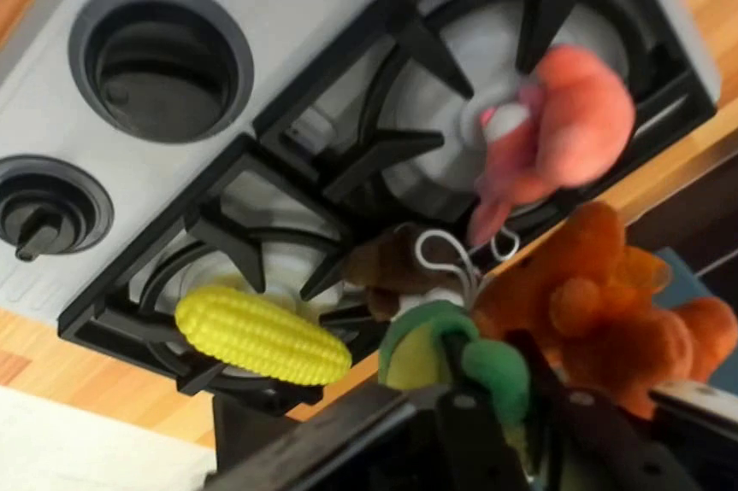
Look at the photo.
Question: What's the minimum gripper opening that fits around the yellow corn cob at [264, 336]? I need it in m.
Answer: approx. 0.034 m

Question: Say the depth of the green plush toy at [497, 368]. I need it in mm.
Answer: approx. 140 mm

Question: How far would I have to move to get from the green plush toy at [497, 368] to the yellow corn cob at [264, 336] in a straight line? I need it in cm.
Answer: approx. 16.6 cm

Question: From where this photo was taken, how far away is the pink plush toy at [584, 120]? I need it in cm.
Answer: approx. 20.6 cm

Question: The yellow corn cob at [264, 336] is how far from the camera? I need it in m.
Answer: approx. 0.285 m

